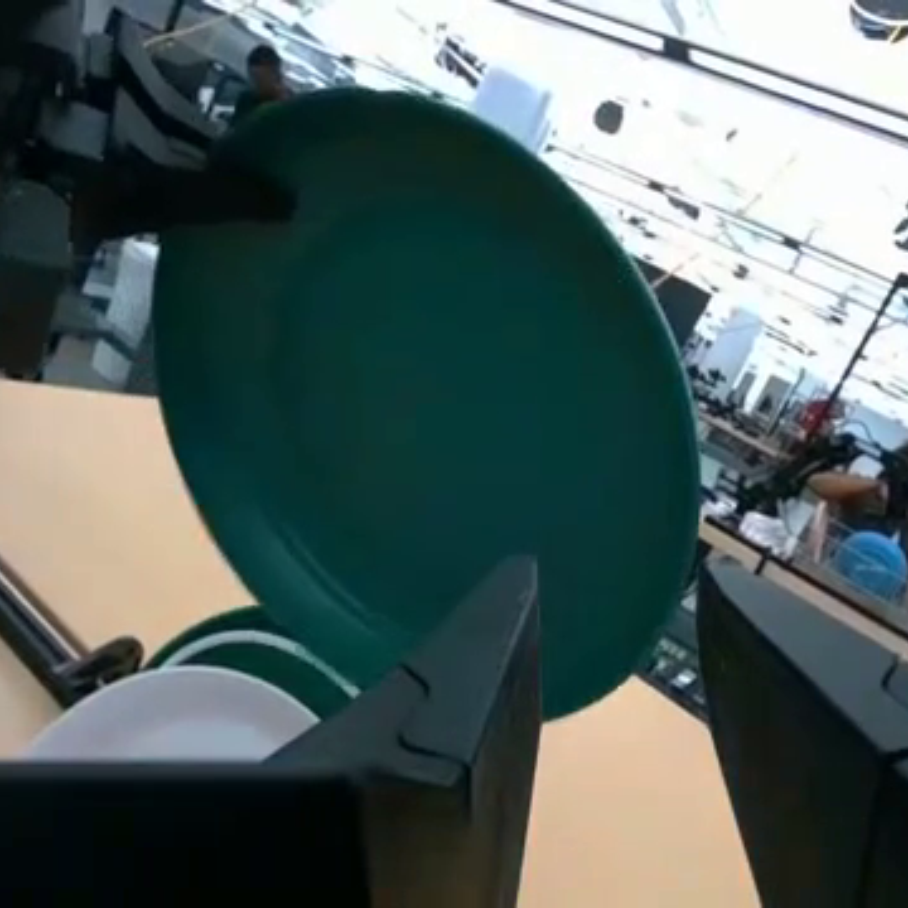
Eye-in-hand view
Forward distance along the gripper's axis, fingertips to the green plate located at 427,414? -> I'd say 239mm.
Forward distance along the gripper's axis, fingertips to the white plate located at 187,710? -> I'd say 227mm.
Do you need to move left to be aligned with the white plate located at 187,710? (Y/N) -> Y
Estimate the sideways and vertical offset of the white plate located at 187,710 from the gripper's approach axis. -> It's 185mm left and 195mm down in the gripper's frame.
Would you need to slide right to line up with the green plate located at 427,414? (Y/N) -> N
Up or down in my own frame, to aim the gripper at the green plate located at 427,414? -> Move the gripper down.
